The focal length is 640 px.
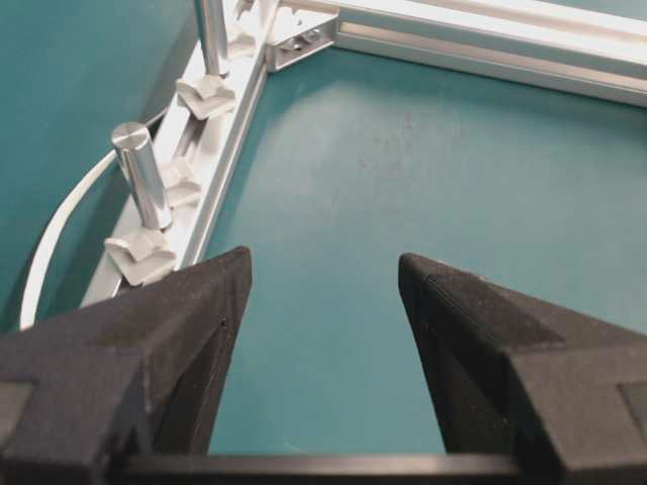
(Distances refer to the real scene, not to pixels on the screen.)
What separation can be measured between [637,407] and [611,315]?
0.214 m

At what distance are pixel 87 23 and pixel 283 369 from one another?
0.716 feet

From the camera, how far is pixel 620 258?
0.939 ft

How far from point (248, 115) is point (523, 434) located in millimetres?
243

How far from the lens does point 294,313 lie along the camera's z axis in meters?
0.267

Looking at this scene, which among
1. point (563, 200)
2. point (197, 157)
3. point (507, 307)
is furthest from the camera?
point (563, 200)

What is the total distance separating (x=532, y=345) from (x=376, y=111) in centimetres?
24.0

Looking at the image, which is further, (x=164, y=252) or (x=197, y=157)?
(x=197, y=157)

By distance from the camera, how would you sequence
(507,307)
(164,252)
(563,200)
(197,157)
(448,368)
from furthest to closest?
(563,200)
(197,157)
(164,252)
(448,368)
(507,307)

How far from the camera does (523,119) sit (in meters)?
0.323

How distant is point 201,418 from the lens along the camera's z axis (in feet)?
0.417

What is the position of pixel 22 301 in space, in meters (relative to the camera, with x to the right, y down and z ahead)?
(-0.116, 0.026, 0.258)

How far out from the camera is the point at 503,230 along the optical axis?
0.291 meters

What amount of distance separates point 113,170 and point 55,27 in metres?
0.102

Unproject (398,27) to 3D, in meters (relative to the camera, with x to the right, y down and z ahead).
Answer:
(0.043, -0.106, 0.322)

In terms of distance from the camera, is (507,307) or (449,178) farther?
(449,178)

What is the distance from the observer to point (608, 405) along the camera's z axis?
7.8 centimetres

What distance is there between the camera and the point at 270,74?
1.081 feet

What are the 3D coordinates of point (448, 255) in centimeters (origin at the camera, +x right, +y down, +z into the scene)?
(6.0, 0.7, 28.3)

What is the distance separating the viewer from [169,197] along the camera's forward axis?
0.253 m

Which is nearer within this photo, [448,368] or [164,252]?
[448,368]

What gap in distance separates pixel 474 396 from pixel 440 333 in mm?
16

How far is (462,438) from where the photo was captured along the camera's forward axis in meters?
0.121
